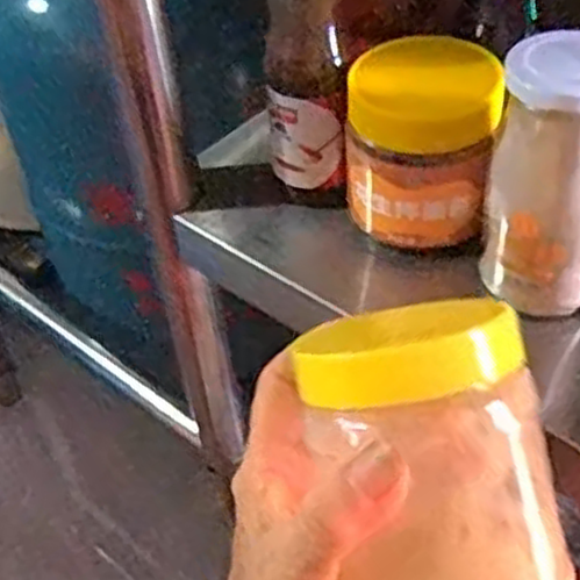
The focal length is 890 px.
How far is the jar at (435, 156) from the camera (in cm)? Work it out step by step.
Endpoints: (425, 35), (425, 250)
Actual size ≈ 10.5 cm
Size in pixels = 250 − 35 = 215 px
Distance from the camera = focal length × actual size / size in pixels = 890 × 10.5 / 215 = 43.5 cm
